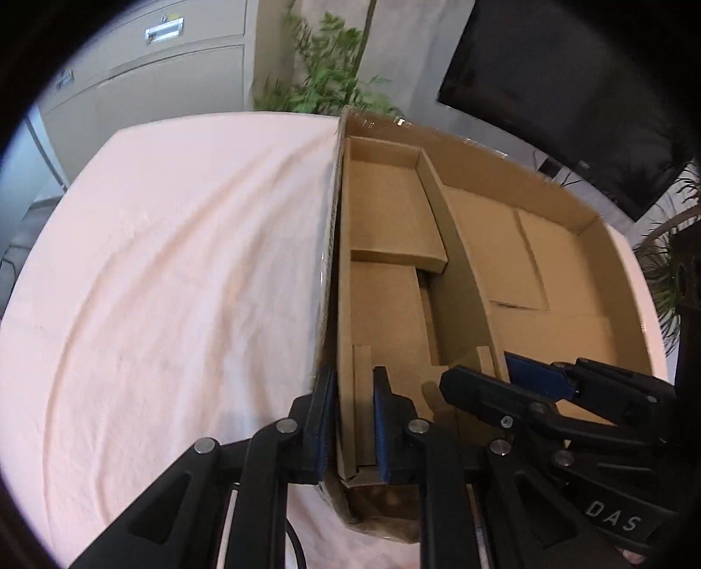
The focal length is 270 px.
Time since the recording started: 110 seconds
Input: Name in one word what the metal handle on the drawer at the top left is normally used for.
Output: Pulling
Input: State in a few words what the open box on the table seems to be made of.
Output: Brown cardboard
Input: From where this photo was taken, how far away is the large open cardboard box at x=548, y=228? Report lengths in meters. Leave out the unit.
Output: 0.330
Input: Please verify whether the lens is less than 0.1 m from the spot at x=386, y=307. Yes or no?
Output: No
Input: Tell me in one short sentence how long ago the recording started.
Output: The recording started 110 seconds ago.
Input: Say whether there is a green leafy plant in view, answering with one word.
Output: Yes
